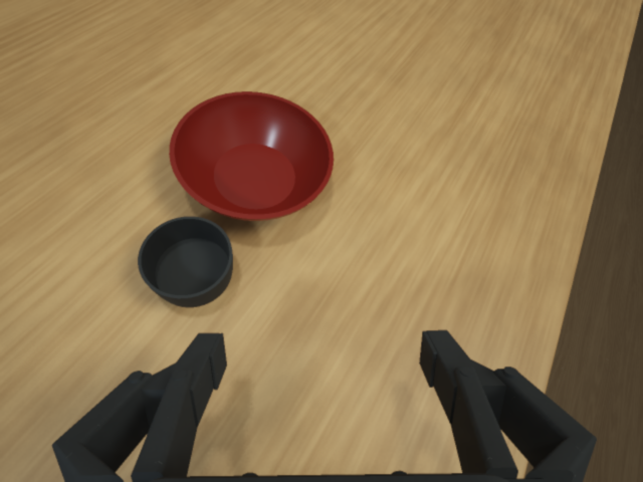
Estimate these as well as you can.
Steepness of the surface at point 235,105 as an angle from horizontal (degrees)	62
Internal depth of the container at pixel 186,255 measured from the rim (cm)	2.6
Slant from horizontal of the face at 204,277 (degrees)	0
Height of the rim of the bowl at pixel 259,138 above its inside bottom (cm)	3.1
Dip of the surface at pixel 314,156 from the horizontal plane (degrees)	54
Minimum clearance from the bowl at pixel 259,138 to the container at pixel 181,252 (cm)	0.7
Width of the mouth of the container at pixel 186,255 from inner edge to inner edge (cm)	5.1
